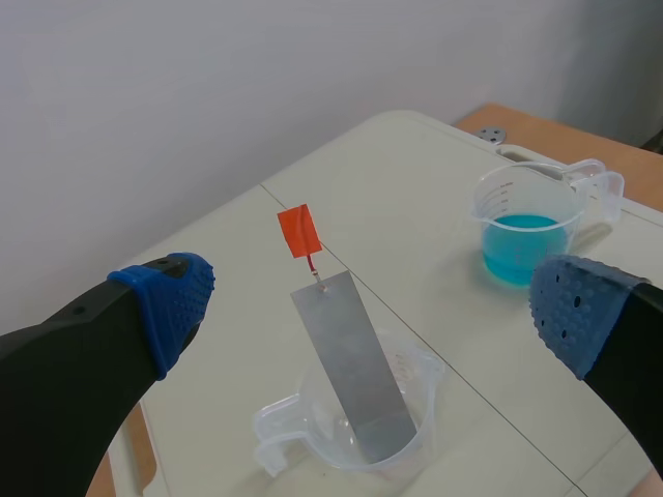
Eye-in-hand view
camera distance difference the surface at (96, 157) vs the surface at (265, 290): 0.147 metres
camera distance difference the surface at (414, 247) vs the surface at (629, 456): 0.185 metres
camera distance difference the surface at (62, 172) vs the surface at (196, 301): 0.496 metres
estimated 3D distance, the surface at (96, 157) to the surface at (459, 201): 0.536 metres
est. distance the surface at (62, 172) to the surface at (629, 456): 0.737 metres
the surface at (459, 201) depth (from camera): 0.492 metres
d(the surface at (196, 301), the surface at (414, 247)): 0.376 metres
